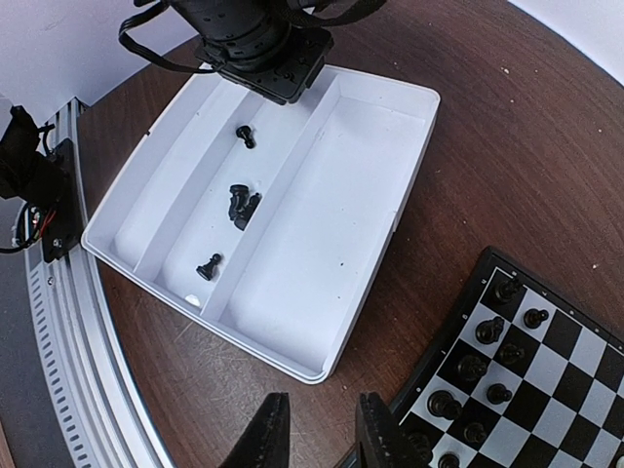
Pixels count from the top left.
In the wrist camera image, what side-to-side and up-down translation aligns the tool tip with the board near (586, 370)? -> Right 21.3 cm, then down 8.9 cm
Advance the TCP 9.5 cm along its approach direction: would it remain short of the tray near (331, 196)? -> Yes
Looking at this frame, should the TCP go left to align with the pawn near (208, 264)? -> Yes
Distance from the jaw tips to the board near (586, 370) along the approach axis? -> 6.4 cm
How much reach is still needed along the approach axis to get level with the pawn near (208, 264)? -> 18.3 cm
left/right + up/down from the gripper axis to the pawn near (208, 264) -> Left 9.8 cm, then down 5.2 cm
